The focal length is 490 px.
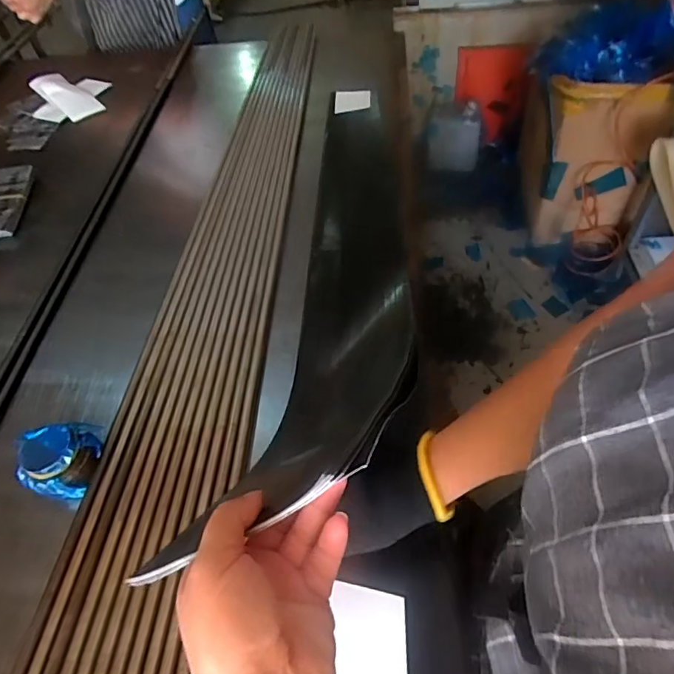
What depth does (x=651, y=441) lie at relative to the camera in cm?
19.3

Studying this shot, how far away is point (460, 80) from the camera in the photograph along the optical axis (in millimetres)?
1614

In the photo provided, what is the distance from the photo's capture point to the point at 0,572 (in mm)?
485

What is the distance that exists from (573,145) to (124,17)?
1.18 metres

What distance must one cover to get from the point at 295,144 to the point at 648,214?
1052 mm

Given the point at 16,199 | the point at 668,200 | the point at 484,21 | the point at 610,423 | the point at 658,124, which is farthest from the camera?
the point at 484,21

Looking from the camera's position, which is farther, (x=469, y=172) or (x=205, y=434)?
(x=469, y=172)

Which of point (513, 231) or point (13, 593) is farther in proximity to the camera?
point (513, 231)

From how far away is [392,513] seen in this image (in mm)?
444

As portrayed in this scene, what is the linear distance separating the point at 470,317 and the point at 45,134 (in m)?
1.20

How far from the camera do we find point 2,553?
0.49 m

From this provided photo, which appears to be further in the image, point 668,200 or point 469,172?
point 469,172

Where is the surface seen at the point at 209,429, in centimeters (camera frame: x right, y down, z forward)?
(-13.3, 9.6, 53.0)

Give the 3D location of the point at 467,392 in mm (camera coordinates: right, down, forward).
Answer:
(362, 152, 1357)

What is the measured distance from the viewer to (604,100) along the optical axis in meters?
1.18

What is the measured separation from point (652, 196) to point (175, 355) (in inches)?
51.26

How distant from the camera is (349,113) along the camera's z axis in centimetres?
84.8

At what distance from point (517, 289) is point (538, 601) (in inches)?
57.73

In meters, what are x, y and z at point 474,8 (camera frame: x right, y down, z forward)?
(0.421, -1.008, 1.426)

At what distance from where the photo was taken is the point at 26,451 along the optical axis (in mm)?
491

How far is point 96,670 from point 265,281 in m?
0.42

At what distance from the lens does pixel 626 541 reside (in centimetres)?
18.7

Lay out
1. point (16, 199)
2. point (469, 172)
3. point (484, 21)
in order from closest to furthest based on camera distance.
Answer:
point (16, 199) < point (484, 21) < point (469, 172)
